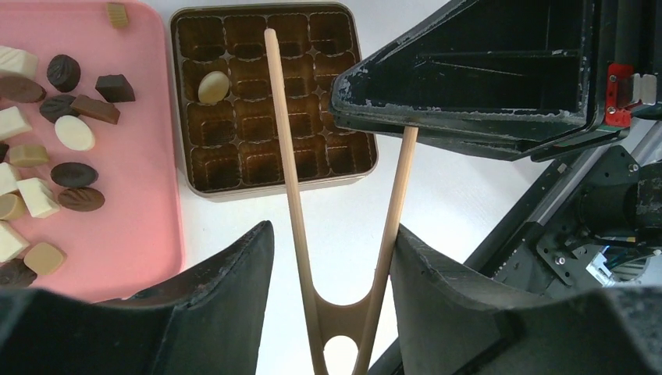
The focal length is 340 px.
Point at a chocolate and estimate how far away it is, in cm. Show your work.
Pixel: (62, 73)
Opposite edges: (54, 86), (73, 59)
Size in pixels = √((73 - 54)² + (86 - 59)²) = 33 px
Actual size ≈ 3.2 cm
Depth = focal length × actual size / size in pixels = 340 × 3.2 / 33 = 33.0 cm
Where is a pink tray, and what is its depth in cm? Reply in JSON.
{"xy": [120, 242], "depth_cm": 33.1}
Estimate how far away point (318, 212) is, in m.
0.372
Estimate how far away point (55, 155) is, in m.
0.328
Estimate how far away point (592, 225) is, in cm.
40.0
